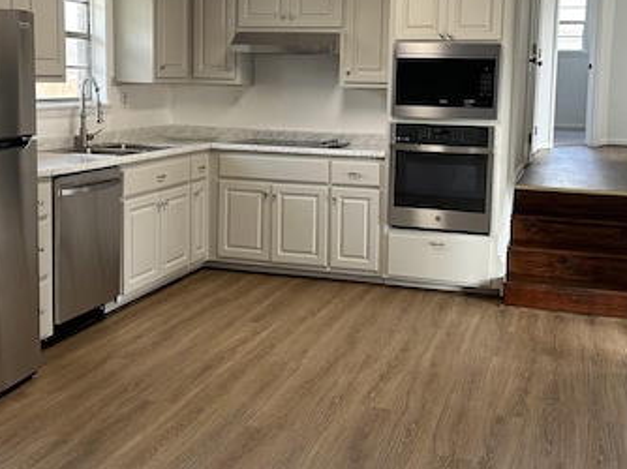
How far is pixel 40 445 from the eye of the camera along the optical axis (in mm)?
3060

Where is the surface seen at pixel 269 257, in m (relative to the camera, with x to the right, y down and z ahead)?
(-0.31, 0.16, 5.53)

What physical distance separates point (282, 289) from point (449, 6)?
212cm

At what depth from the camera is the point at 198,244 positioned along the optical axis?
5.47 metres

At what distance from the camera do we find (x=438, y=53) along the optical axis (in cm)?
496

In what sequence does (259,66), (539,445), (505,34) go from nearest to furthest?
(539,445), (505,34), (259,66)

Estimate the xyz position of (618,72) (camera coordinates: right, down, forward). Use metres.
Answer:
(3.58, -1.91, 9.12)

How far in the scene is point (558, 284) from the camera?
494 cm

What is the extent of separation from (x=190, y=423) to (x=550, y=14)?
21.0 ft

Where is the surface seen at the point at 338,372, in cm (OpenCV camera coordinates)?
(12, 64, 382)

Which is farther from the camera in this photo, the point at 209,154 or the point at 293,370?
the point at 209,154

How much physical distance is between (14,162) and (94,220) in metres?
0.98

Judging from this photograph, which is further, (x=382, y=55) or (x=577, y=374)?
(x=382, y=55)

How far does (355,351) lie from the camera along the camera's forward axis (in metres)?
4.10

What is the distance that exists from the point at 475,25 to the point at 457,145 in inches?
30.2

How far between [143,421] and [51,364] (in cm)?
82

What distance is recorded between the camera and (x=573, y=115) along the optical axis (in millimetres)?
10314

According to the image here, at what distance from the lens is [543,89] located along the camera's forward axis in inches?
324

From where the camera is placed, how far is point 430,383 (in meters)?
3.71

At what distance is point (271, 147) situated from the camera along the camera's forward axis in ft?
17.7

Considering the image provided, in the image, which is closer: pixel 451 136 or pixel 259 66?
pixel 451 136

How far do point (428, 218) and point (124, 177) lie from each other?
1.95 meters

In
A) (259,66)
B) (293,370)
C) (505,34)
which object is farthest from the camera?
(259,66)
